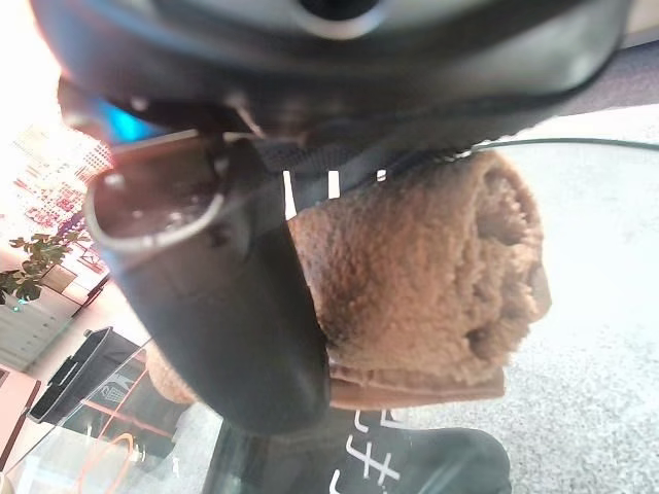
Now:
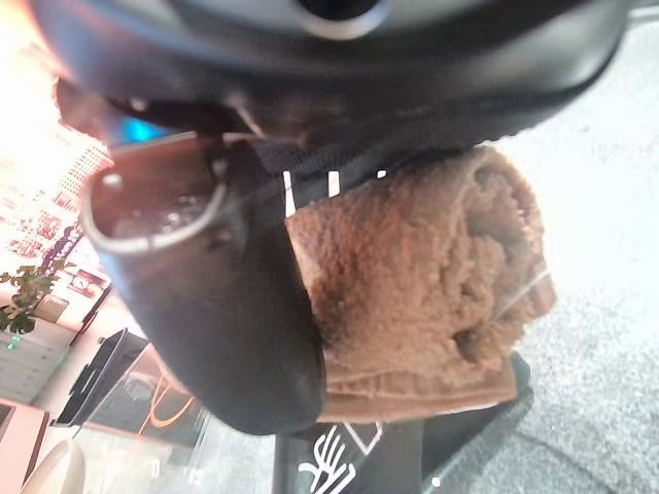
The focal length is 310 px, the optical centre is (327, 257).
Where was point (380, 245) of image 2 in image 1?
moved
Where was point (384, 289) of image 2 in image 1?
moved
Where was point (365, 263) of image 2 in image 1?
moved
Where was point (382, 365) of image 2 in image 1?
moved
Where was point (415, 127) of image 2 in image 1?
on the gripper
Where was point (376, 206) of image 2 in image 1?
moved
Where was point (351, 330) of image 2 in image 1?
moved
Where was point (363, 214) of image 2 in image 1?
moved
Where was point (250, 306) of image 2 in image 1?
on the gripper
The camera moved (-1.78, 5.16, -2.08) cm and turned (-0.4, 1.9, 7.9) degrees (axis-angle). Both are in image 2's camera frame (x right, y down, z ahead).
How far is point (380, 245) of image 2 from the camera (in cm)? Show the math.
In image 1: it moved, so can't triangulate
Depth ≈ 6.8 cm
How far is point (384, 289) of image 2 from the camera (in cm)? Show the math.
In image 1: it moved, so can't triangulate
Depth ≈ 6.8 cm
